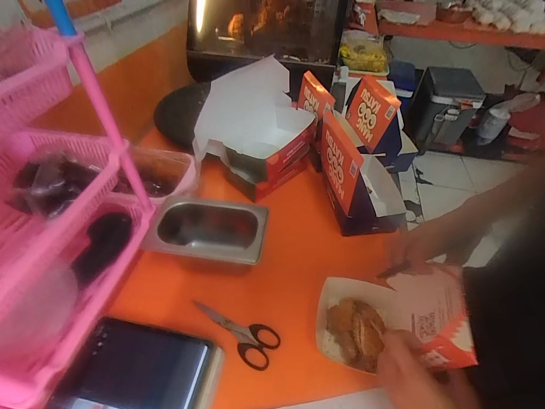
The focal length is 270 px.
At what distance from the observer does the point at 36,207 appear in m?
0.353

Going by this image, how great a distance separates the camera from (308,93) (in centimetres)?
64.3

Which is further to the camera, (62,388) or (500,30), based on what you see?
(500,30)

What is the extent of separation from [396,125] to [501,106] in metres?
2.026

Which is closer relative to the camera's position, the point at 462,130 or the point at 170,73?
the point at 170,73

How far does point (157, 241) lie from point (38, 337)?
0.202 metres

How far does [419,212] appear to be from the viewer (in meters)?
1.770

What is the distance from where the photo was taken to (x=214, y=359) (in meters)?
0.346

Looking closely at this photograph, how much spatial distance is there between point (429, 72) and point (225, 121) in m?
2.156

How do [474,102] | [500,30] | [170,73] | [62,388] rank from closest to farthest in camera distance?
[62,388], [170,73], [500,30], [474,102]

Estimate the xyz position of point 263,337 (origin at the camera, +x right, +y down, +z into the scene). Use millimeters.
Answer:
(-13, 196, 403)

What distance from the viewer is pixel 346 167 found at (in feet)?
1.497

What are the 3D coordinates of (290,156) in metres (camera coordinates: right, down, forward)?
(0.037, -0.100, 0.568)

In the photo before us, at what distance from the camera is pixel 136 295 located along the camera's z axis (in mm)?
442

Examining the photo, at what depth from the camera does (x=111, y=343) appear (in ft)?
1.157

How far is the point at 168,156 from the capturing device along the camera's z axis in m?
0.559

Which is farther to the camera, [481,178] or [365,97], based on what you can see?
[481,178]

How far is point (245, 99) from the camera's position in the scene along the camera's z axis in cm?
58.7

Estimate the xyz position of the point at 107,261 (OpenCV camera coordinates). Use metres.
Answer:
(-0.276, 0.095, 0.455)

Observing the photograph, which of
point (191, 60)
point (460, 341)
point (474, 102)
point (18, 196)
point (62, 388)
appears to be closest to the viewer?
point (460, 341)

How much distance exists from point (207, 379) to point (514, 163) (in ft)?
8.180

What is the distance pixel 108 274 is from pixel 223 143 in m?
0.311

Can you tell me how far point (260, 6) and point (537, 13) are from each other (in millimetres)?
1788
